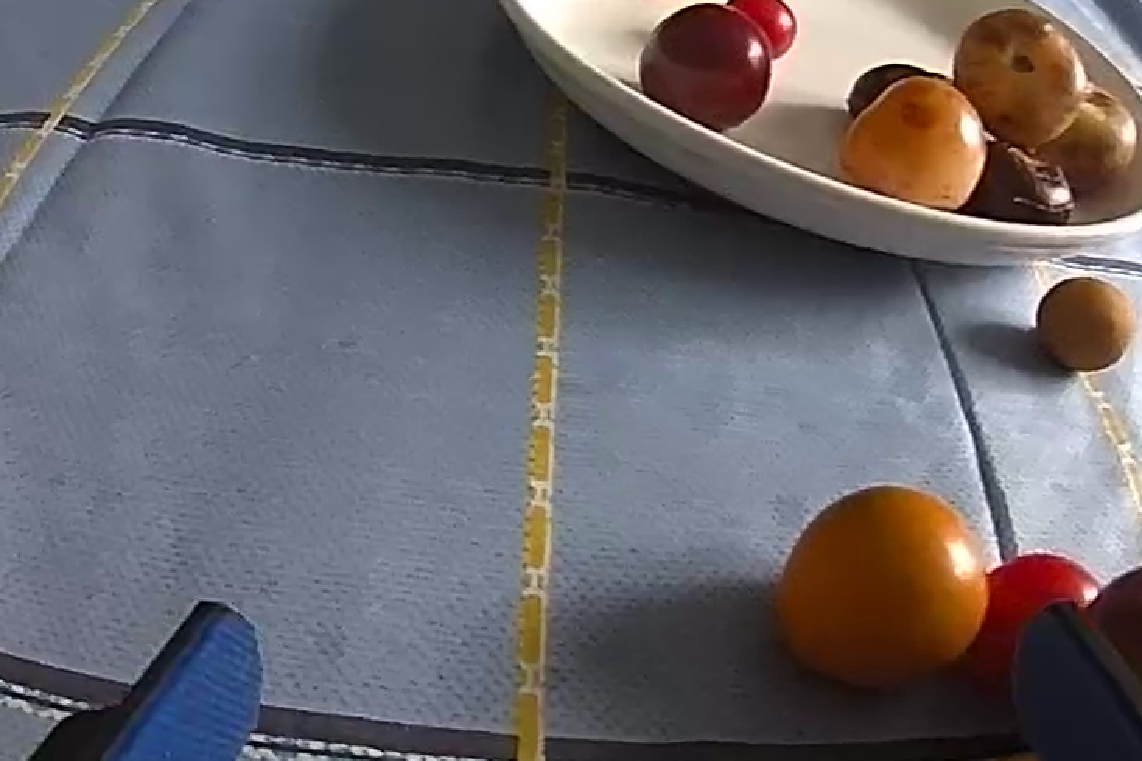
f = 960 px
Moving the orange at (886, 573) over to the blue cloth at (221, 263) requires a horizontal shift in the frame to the left.
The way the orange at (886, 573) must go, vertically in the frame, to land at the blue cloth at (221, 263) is up.
